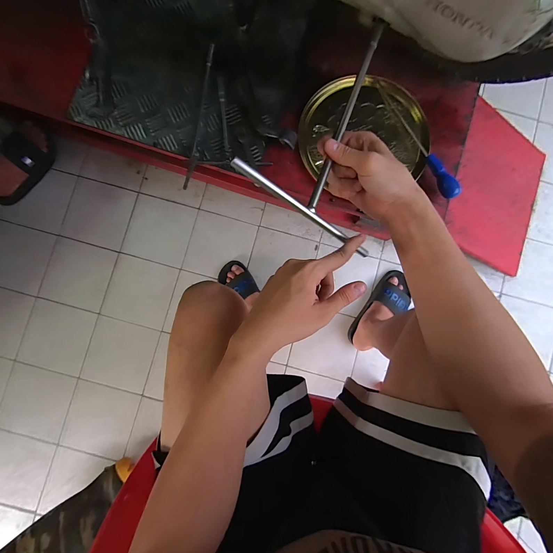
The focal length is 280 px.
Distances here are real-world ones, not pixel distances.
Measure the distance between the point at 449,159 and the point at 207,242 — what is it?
67.1cm

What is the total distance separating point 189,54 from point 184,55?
0.010 m

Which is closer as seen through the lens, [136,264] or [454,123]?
[454,123]

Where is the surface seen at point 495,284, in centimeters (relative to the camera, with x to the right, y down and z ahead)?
(69.5, 2.5, 87.3)

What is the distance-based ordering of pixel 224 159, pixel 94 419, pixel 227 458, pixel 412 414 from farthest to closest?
pixel 94 419, pixel 224 159, pixel 412 414, pixel 227 458

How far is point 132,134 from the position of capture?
0.566 metres

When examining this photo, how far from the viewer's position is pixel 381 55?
1.913 ft

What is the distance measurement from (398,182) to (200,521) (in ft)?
1.257

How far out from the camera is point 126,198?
88.6 centimetres

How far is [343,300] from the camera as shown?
291mm

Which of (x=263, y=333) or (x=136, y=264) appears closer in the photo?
(x=263, y=333)

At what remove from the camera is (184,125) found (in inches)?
22.06

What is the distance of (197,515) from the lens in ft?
0.814

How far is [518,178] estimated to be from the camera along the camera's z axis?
86.9 cm

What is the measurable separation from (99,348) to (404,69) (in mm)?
1085

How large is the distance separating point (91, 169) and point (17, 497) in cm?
103.0

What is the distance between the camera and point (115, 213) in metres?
0.886

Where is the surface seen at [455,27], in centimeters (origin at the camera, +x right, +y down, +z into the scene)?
(20.5, -28.5, 31.6)

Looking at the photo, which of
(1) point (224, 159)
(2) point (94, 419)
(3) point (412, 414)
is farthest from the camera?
(2) point (94, 419)

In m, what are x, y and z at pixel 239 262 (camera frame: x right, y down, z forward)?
(-0.117, -0.044, 0.863)

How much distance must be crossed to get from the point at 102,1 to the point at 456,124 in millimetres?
780

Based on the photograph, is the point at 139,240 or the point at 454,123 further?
the point at 139,240

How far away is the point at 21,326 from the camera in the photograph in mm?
854
